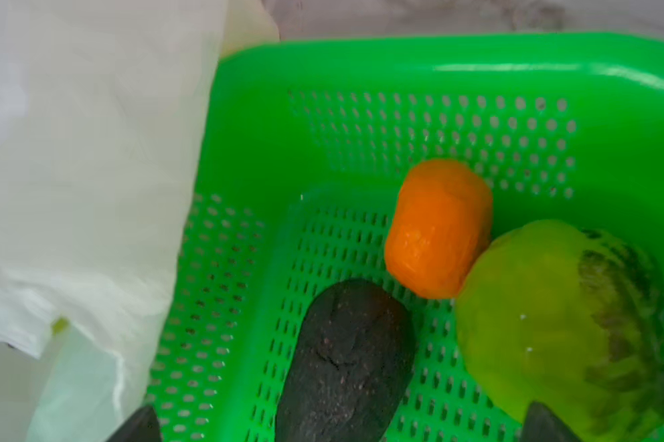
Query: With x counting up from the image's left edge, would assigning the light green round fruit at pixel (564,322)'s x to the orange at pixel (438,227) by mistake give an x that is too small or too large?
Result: too large
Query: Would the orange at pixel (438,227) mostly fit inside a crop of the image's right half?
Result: yes
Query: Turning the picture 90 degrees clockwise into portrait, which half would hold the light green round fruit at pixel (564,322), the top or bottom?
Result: bottom
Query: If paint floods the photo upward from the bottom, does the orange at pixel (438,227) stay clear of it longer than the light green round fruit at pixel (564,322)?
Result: yes
